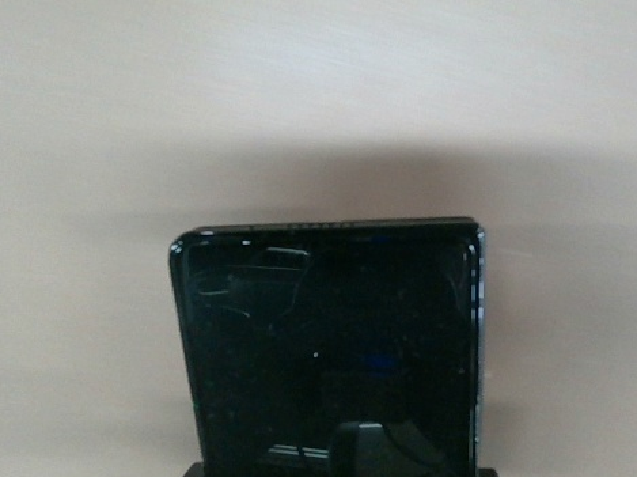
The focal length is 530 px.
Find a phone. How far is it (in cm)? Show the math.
Pixel: (330, 334)
Endpoints: (197, 426), (477, 417)
Size in the image = √((477 − 197)² + (426 − 417)²) = 280 px
Physical size ≈ 6.9 cm
Depth = focal length × physical size / size in the image = 530 × 6.9 / 280 = 13.1 cm
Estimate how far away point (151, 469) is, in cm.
19.8
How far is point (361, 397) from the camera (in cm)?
12.5
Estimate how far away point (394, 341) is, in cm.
12.1
